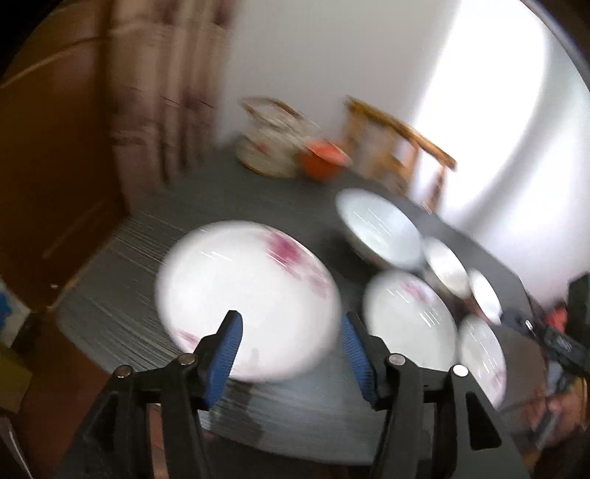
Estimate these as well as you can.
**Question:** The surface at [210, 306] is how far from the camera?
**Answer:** It's 22 cm away.

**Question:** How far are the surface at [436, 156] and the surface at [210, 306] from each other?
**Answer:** The distance is about 74 cm.

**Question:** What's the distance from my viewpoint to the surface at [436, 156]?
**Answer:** About 56 cm from the camera.

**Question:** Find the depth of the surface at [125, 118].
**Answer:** I'd say 48 cm.

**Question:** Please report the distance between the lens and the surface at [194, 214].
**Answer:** The depth is 32 cm.

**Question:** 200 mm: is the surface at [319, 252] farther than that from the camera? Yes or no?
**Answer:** yes

